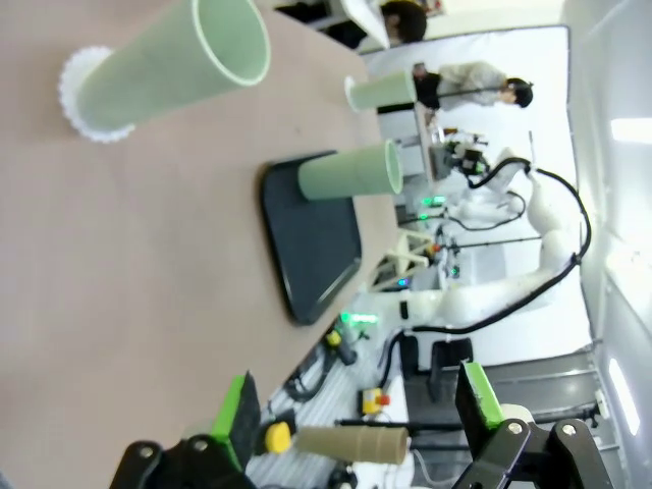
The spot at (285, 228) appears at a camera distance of 568 millimeters.
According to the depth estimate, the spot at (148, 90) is 231 millimeters from the camera.
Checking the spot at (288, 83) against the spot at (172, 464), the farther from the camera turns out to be the spot at (288, 83).
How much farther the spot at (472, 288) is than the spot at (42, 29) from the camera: 779 millimeters.
